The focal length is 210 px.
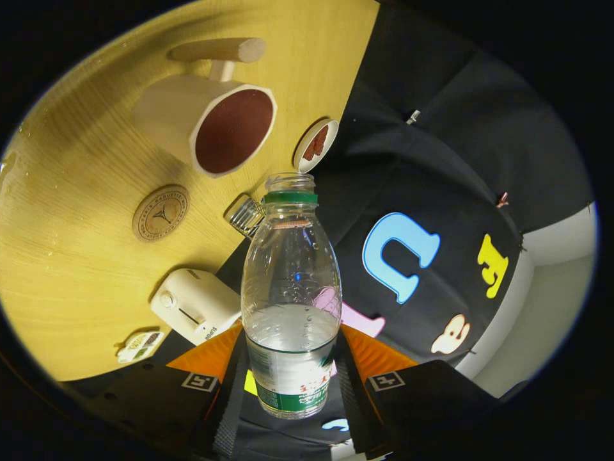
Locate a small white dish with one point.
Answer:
(316, 145)

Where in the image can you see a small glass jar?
(245, 216)

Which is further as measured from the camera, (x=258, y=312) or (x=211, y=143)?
(x=211, y=143)

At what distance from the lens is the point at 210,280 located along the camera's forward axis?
0.374 meters

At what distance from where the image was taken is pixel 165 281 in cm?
29.4

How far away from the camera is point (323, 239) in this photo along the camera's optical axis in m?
0.109

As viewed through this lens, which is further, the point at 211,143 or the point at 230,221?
the point at 230,221

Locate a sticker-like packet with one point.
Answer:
[140, 346]

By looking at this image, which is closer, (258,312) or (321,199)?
(258,312)

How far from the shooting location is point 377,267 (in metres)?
0.685

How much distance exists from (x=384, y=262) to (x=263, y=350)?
0.669 metres

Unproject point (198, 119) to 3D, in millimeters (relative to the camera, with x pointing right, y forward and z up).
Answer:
(-61, 94, 75)

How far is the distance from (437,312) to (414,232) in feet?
1.278

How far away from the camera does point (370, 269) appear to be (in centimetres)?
68.1

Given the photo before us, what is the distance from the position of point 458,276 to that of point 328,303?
0.913 metres

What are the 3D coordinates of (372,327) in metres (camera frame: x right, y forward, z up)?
(0.235, 0.634, -0.384)

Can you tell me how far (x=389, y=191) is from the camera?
0.766 metres

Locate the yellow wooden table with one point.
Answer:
(71, 269)

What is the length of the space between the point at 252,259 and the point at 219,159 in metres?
0.110

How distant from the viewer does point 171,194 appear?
238mm

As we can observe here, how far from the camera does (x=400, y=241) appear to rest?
28.21 inches

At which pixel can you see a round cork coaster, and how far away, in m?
[160, 212], 0.232 m

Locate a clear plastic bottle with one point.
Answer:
(292, 301)
